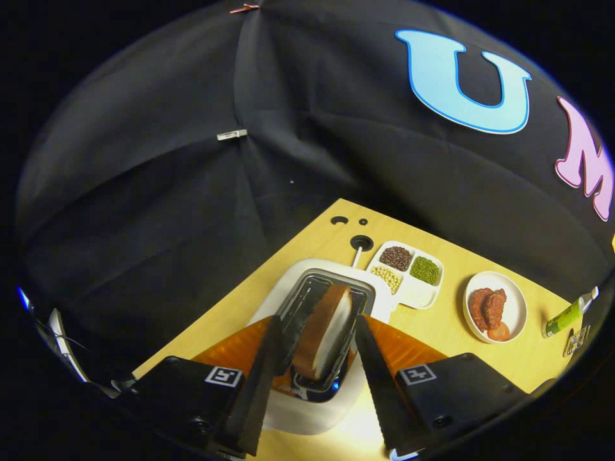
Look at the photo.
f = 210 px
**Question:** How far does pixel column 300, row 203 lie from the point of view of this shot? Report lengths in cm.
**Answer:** about 77.1 cm

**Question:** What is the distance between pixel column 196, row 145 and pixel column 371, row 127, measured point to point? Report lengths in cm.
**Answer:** about 50.1 cm

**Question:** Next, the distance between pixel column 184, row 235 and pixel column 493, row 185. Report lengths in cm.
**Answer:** about 90.4 cm

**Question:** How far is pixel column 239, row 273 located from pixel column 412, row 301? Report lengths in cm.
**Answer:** about 70.0 cm

